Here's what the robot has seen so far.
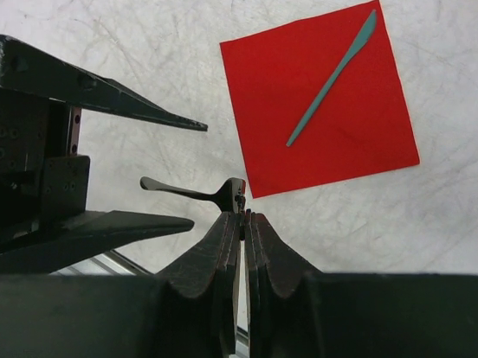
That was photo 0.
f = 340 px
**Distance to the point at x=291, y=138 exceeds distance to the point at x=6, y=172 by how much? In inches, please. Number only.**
9.8

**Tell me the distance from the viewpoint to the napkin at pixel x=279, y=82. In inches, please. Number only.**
16.4

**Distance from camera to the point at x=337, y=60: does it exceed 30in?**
no

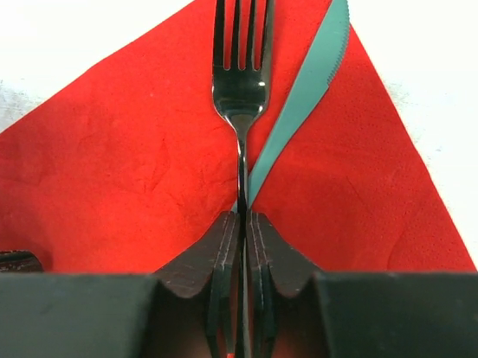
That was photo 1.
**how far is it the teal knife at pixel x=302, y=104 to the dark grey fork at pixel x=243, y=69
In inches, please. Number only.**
1.1

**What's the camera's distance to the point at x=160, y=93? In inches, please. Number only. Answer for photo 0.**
17.8

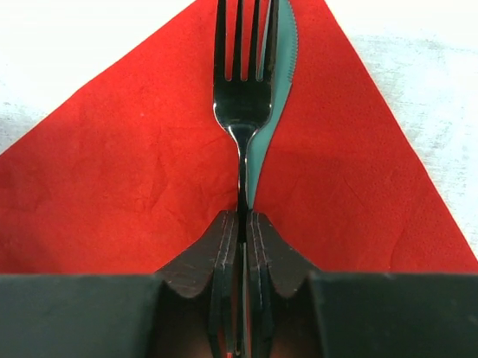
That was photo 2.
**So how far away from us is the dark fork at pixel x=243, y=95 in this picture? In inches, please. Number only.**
5.2

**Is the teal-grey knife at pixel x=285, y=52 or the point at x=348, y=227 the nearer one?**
teal-grey knife at pixel x=285, y=52

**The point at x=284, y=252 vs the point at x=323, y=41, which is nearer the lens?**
point at x=284, y=252

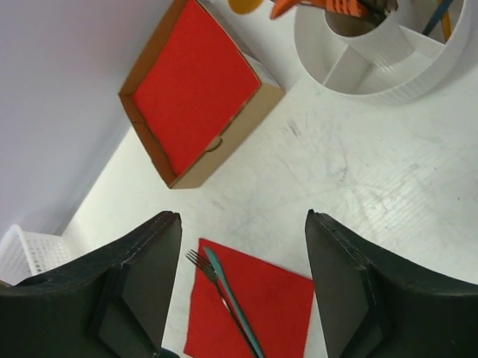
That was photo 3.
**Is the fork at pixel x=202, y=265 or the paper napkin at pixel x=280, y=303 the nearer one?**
paper napkin

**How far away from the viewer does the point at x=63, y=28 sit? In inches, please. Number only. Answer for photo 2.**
5.5

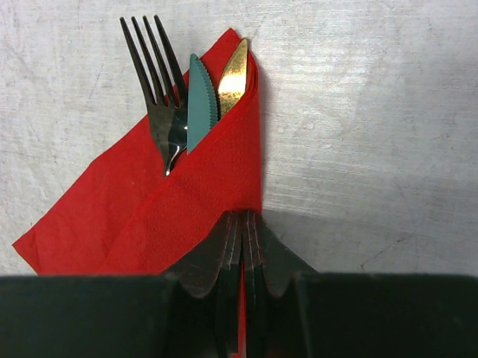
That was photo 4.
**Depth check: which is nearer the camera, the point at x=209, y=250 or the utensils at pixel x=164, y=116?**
point at x=209, y=250

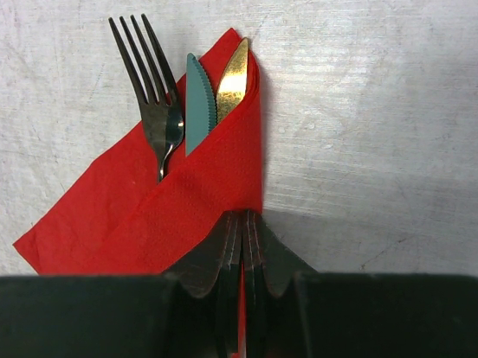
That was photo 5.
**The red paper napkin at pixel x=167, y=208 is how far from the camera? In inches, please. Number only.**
6.4

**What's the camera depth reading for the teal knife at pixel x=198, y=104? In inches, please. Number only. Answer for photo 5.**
5.7

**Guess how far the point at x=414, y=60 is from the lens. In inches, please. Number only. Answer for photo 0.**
15.3

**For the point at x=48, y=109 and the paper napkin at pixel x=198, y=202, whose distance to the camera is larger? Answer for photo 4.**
point at x=48, y=109

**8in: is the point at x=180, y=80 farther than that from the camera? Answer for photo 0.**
yes

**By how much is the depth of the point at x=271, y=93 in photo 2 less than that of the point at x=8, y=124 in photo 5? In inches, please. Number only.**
3.1

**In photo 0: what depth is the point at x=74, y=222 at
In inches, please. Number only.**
7.9

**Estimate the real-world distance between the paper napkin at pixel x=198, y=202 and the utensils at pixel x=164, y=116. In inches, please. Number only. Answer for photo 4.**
1.7

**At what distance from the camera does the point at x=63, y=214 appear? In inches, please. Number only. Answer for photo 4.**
8.1

